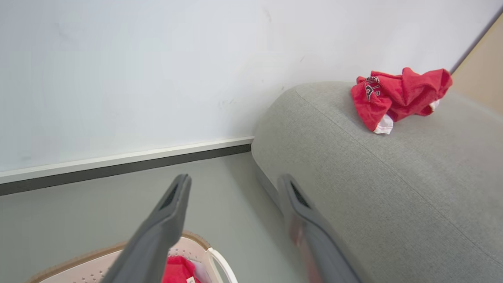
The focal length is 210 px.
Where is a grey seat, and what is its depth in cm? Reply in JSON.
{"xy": [406, 189], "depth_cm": 33.7}
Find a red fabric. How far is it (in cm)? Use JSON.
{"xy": [397, 95], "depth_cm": 37.8}
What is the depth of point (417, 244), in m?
0.315
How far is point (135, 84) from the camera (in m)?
0.474
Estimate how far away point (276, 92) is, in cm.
68.9
